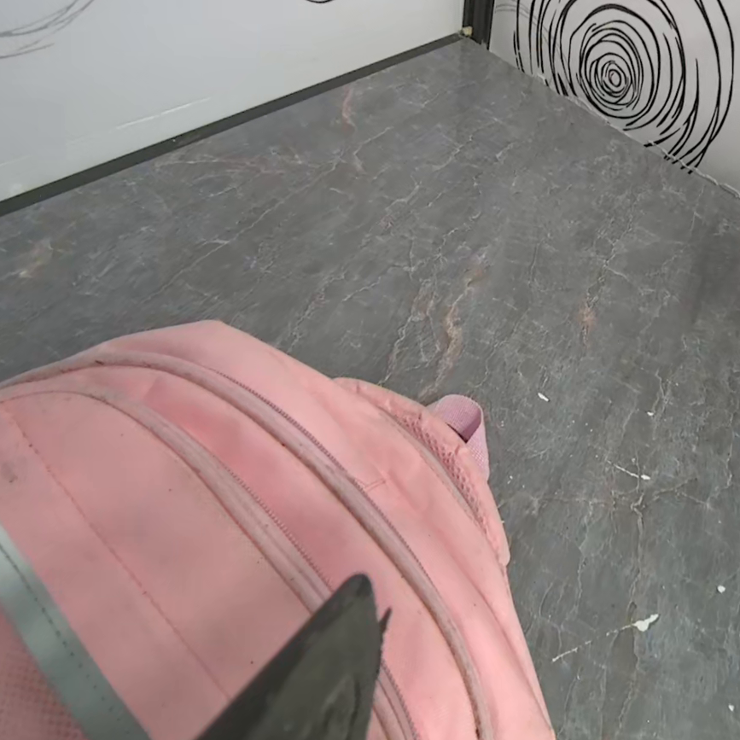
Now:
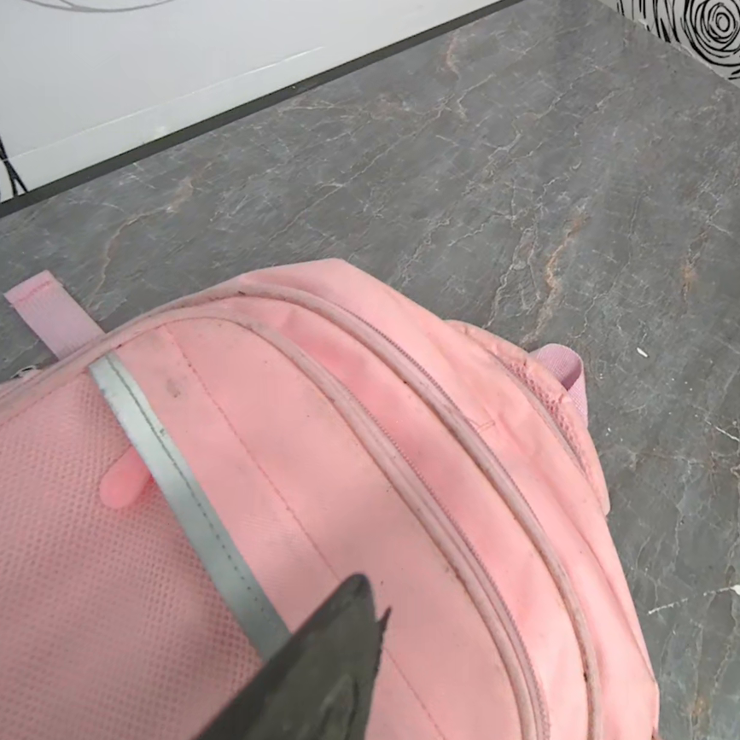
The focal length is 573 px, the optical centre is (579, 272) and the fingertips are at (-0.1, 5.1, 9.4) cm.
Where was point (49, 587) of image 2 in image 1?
out of view
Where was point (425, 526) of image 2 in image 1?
[301, 596]
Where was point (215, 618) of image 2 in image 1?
[59, 735]
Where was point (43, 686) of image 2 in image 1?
out of view
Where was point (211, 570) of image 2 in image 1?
[51, 675]
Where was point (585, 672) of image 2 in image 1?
[476, 729]
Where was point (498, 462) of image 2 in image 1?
[385, 520]
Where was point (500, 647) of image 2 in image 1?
[382, 715]
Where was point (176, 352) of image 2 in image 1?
[14, 431]
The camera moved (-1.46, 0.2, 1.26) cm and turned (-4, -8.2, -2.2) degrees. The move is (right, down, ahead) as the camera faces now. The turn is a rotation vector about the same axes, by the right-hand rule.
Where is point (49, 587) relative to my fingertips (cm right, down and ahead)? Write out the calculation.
In image 1: out of view, so can't triangulate
Depth ≈ 19.1 cm
Right of the camera ≈ -17.8 cm
Down from the camera ≈ 9.8 cm
From the fingertips = (right, down, depth) - fingertips = (-17.8, 9.8, 19.1) - (-0.1, 5.1, 9.4) = (-17.7, 4.7, 9.7) cm
Between the fingers? no
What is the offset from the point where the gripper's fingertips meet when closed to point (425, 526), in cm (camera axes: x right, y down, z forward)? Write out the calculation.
In image 1: (301, 596)
Lens distortion: small
Corrected for the turn = (301, 596) rotated by (4, 8.2, 2.2) degrees = (394, 521)
Shift in x = 394 - 425 = -31 px
Pixels from centre = 394 - 579 = -185 px
Depth = (focal length * move right - pixels from centre * move ahead) / shift = (573 * (-1.46) - (-185) * 1.26) / (-31) = (-836.58 - (-233.1)) / (-31) = -603.48 / (-31) = 19.5 cm
Right of the camera ≈ -5.2 cm
Down from the camera ≈ 8.1 cm
From the fingertips = (right, down, depth) - fingertips = (-5.2, 8.1, 19.5) - (-0.1, 5.1, 9.4) = (-5.1, 3.0, 10.1) cm
Between the fingers? no
